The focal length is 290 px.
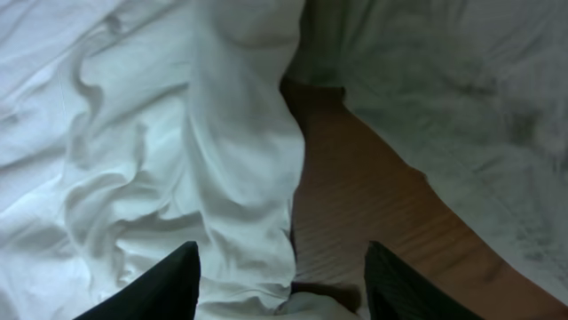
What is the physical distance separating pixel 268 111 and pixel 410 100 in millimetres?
102

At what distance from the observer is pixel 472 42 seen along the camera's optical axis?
0.197 meters

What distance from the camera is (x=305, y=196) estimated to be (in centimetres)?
21.0

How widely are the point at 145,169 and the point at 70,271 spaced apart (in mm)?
98

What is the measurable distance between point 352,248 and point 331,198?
0.041 metres

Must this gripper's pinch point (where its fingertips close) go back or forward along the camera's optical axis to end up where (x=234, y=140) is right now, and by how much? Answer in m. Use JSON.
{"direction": "forward", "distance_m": 0.098}

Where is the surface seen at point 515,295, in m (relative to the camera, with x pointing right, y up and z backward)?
(0.175, -0.102, -0.214)

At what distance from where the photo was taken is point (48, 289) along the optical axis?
0.215 meters

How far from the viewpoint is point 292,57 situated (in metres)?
0.199

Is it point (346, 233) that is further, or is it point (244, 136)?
point (346, 233)

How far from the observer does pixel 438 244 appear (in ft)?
0.695

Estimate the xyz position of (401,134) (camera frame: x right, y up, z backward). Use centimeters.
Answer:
(8.6, 1.7, -20.7)

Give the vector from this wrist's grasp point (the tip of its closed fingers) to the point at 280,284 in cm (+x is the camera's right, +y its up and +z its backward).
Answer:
(-0.1, -6.0, -12.1)

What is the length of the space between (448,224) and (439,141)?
62 mm

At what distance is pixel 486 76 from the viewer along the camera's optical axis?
19.9 cm

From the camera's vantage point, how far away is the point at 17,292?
216 mm

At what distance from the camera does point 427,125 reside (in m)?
0.205

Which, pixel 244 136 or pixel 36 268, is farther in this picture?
pixel 36 268

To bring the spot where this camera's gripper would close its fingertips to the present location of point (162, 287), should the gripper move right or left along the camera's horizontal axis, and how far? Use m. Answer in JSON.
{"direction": "left", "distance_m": 0.027}

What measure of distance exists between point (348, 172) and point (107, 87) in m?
0.183

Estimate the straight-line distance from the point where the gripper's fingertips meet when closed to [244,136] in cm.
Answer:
11.2

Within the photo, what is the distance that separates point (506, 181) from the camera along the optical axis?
0.207m

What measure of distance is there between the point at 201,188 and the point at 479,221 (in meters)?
0.204

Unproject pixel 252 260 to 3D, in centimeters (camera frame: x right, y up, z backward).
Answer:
(-2.2, -7.6, -21.4)
